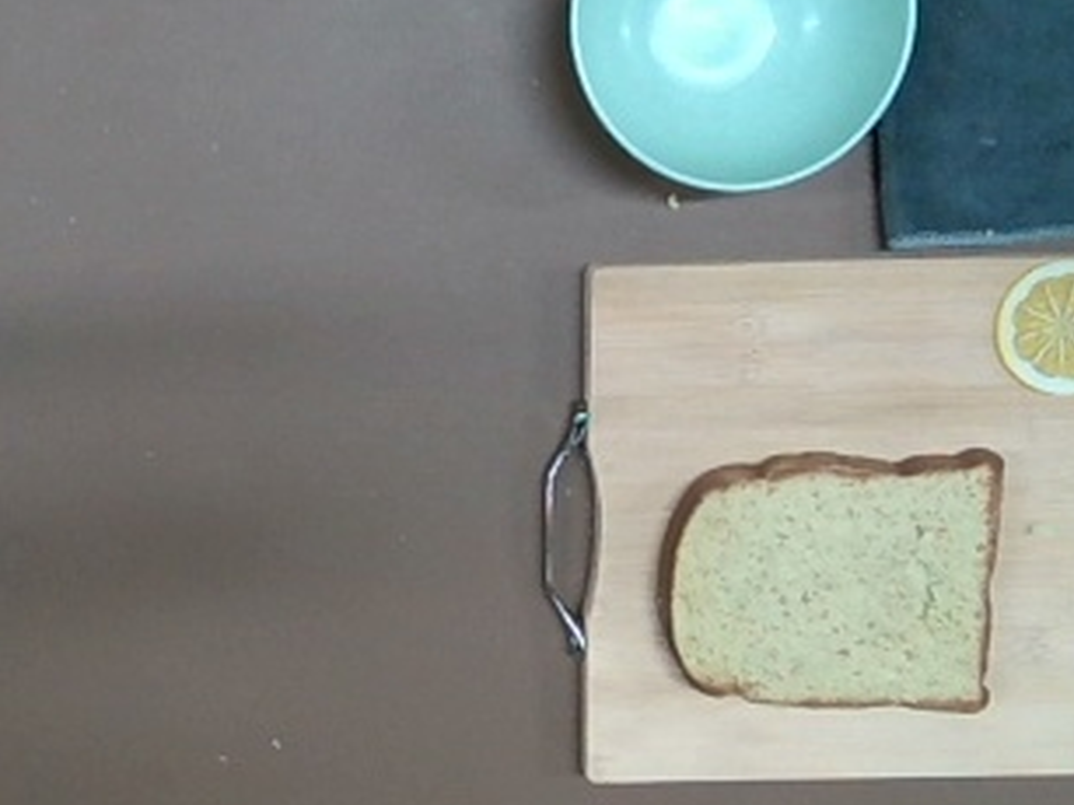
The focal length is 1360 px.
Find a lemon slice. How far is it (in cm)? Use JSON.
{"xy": [1068, 313], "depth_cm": 57.6}
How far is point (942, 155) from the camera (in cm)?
57.5
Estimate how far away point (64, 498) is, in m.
0.611
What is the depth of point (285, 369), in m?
0.600
